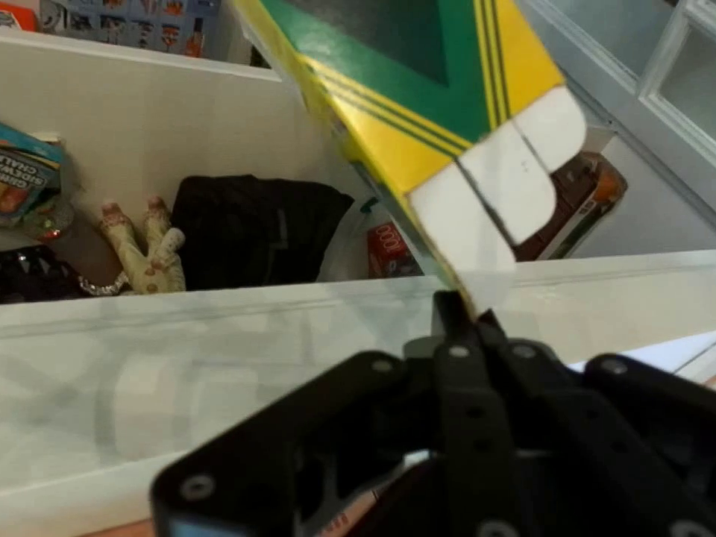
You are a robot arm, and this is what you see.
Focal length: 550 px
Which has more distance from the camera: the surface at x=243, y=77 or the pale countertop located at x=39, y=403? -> the surface at x=243, y=77
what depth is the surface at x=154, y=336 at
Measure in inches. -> 9.6in
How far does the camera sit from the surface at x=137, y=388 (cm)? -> 22.3cm
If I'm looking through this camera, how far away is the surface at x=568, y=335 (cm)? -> 37.2cm
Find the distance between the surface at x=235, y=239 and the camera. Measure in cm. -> 59.3cm
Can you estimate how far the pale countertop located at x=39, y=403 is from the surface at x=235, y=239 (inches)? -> 15.6in
